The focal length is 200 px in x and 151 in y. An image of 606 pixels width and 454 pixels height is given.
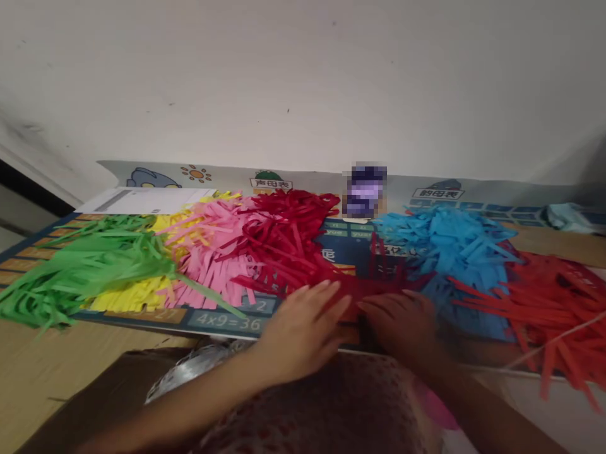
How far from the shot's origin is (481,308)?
0.35 m

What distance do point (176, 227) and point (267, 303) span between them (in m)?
0.32

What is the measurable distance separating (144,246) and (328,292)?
0.40 m

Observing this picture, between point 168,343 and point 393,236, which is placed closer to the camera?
point 393,236

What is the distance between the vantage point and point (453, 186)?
1.818ft

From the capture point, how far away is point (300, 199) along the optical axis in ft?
1.83

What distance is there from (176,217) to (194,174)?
0.21 metres

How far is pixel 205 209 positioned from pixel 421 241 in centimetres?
52.6

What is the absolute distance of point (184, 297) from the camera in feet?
1.22

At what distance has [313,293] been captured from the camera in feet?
0.91

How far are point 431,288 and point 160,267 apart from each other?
51.9 centimetres

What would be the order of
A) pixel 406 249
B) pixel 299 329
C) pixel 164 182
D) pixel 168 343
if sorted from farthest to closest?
1. pixel 168 343
2. pixel 164 182
3. pixel 406 249
4. pixel 299 329

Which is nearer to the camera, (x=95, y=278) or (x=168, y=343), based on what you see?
(x=95, y=278)

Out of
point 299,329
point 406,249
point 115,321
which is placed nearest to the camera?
point 299,329

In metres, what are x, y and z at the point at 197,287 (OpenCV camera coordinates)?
(-0.201, 0.153, 0.381)

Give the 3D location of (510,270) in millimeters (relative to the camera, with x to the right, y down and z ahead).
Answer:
(413, 115, 397)

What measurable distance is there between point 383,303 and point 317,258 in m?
0.19

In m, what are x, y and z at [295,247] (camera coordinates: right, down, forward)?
(-0.017, 0.058, 0.436)

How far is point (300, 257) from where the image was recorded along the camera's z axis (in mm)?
427

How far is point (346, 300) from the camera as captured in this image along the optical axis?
0.27 meters

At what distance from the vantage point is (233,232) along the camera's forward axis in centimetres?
47.4

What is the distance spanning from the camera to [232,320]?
34.4 cm
